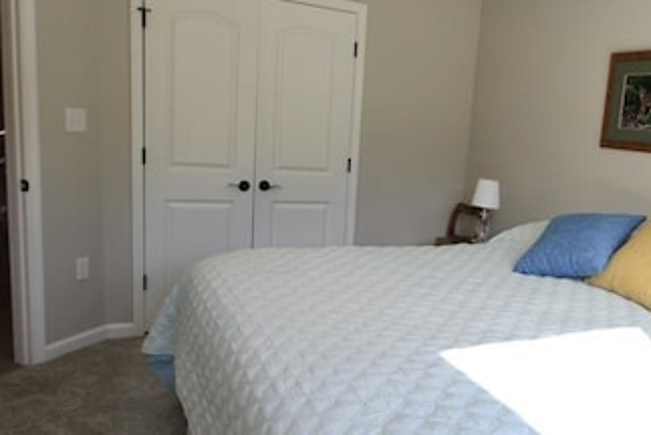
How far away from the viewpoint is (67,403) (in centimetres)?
291

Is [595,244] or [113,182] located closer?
[595,244]

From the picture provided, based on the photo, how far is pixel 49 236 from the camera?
329cm

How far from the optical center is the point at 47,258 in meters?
3.30

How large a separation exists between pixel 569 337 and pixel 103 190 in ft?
9.02

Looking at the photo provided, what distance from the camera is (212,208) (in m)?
3.79

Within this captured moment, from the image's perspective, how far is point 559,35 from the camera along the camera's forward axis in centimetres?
331

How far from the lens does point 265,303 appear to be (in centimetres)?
191

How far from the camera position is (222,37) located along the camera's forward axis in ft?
11.9

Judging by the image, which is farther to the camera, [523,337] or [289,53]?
[289,53]

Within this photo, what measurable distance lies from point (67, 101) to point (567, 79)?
8.67 feet

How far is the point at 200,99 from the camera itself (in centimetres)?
366

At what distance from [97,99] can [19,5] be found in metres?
0.56

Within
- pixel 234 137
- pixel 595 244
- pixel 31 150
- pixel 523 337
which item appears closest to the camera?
pixel 523 337

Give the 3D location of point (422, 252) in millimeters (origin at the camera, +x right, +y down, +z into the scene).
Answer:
(462, 166, 2747)

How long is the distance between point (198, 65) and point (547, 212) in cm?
219

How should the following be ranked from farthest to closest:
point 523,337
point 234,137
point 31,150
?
1. point 234,137
2. point 31,150
3. point 523,337

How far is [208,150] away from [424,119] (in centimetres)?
143

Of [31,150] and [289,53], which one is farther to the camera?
[289,53]

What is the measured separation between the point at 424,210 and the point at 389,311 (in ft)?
7.94

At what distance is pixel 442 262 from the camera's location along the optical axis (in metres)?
2.58

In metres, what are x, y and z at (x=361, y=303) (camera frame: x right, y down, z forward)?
(0.13, 0.28, 1.94)

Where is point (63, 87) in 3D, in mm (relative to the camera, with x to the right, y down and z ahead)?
(-1256, -638, 3266)
